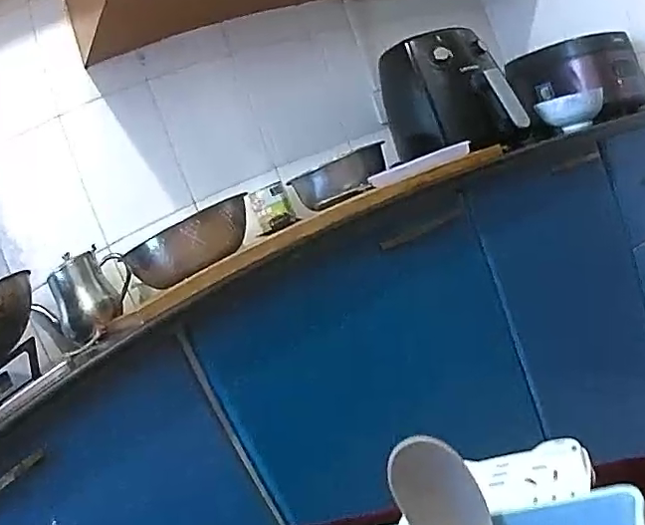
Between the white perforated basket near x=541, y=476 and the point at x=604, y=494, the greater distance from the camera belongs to the white perforated basket near x=541, y=476.
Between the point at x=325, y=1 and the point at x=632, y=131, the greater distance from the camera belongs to the point at x=325, y=1.
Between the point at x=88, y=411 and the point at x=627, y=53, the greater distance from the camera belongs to the point at x=627, y=53.
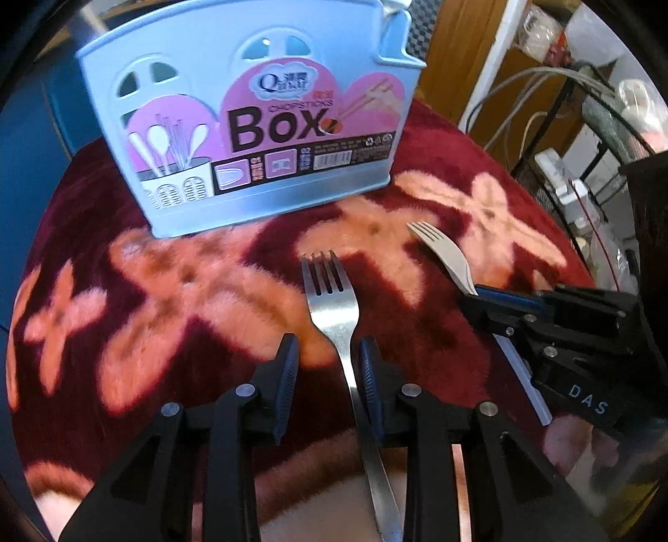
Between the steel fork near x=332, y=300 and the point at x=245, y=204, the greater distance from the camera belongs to the point at x=245, y=204.
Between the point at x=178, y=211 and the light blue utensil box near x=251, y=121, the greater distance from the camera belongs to the point at x=178, y=211.
